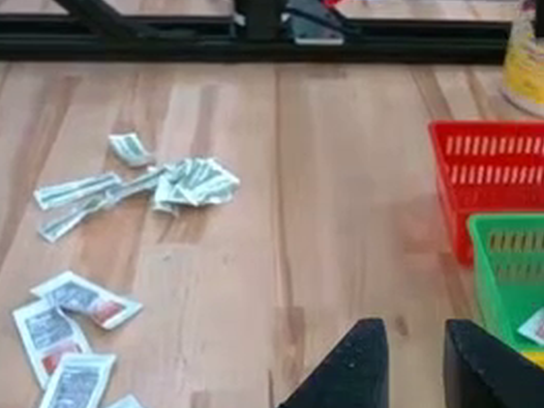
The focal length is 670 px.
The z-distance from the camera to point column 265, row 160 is 57.2 centimeters.
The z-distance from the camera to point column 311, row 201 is 52.4 centimeters.
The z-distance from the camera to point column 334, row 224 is 50.2 centimeters.
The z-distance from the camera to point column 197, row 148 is 58.7 centimeters.
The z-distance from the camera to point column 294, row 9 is 71.2 centimeters.
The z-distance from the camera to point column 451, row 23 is 75.2 centimeters.
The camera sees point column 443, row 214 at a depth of 49.5 centimeters.
